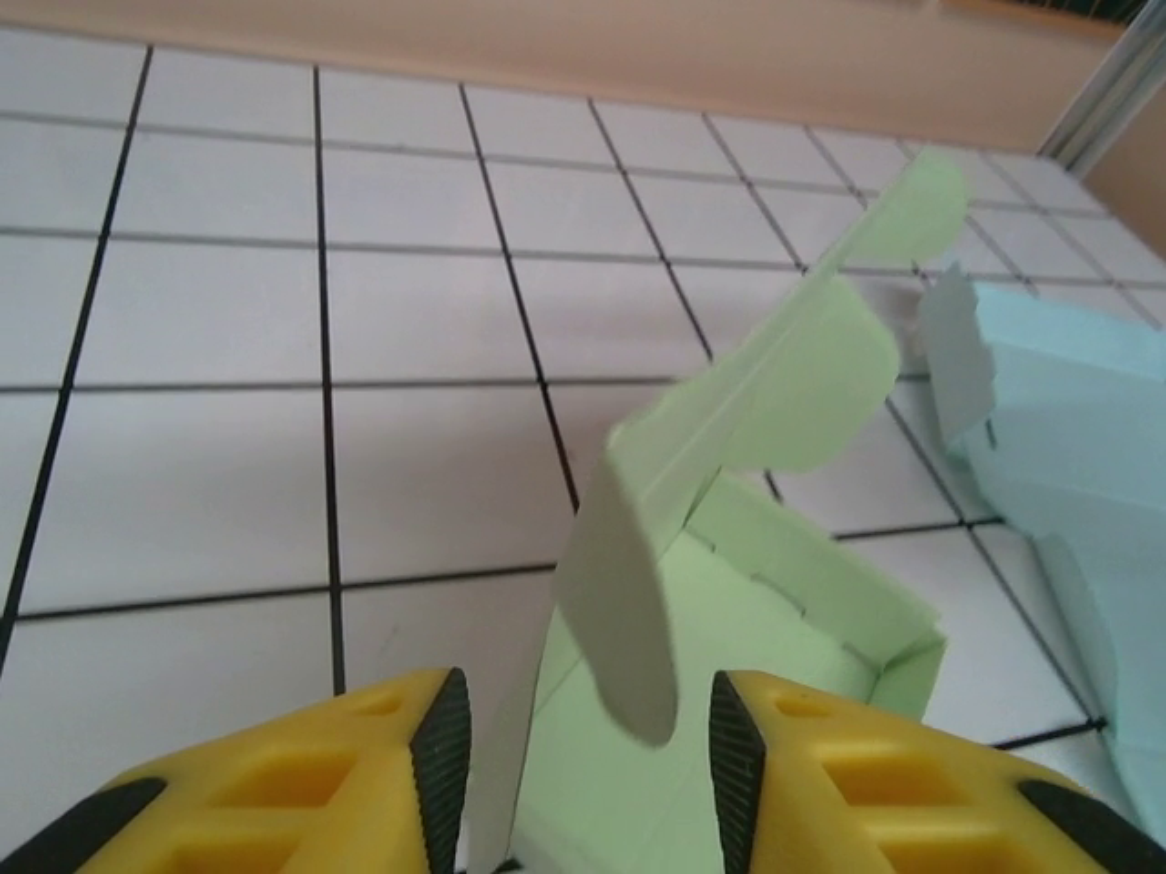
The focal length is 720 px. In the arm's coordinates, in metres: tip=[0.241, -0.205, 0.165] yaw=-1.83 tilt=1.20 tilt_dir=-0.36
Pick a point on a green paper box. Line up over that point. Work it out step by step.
Green paper box: pixel (689, 578)
Spot straight below the gripper: below the picture
Gap right in the picture: about 0.085 m
Gap up in the picture: about 0.120 m
Picture right, in the arm's axes = (cos(yaw), sin(yaw)) = (cos(-1.83), sin(-1.83)) = (-0.256, -0.967)
Picture up, in the arm's axes = (-sin(yaw), cos(yaw)) = (0.967, -0.256)
Move = gap right * picture right + gap up * picture up = 0.085 * (-0.256, -0.967) + 0.120 * (0.967, -0.256) = (0.094, -0.113) m
New position = tip + move = (0.241, -0.205) + (0.094, -0.113) = (0.335, -0.318) m
Distance to move = sqrt(0.094^2 + (-0.113)^2) = 0.147 m
Lined up already (within 0.02 m)? 0.147 >= 0.02, so no
